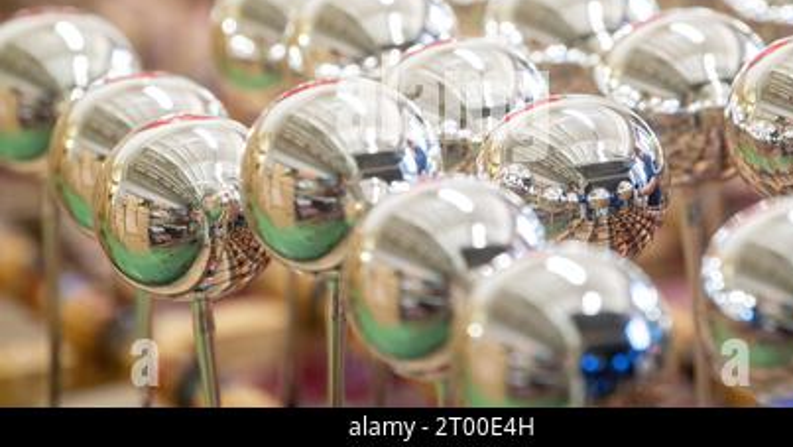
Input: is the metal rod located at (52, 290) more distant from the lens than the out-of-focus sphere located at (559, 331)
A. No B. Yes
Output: B.
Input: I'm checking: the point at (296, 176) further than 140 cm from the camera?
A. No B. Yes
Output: A.
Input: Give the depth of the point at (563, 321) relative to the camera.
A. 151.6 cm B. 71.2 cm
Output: B.
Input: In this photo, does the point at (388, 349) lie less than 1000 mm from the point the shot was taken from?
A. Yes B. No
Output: A.
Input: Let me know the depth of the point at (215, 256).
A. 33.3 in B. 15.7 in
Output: A.
